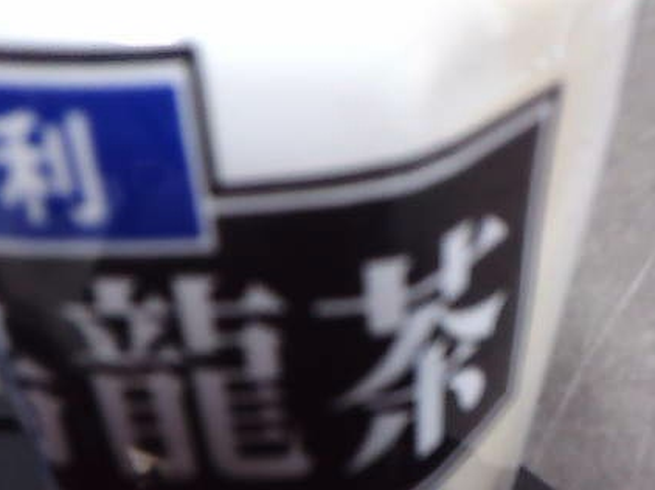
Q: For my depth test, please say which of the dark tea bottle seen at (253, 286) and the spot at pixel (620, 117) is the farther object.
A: I think the spot at pixel (620, 117).
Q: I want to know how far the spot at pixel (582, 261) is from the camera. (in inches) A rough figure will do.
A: Its depth is about 11 in.
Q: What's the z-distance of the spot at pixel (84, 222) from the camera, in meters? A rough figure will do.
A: Close to 0.05 m.
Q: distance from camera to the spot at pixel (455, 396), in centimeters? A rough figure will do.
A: Roughly 6 cm from the viewpoint.
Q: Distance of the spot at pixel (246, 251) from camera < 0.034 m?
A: No
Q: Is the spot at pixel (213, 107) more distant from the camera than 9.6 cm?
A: No
